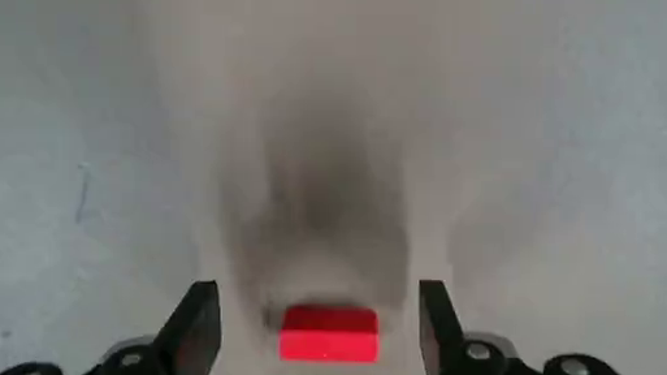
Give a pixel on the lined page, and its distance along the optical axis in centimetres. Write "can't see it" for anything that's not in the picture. can't see it
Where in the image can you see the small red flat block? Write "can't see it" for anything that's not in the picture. (329,333)
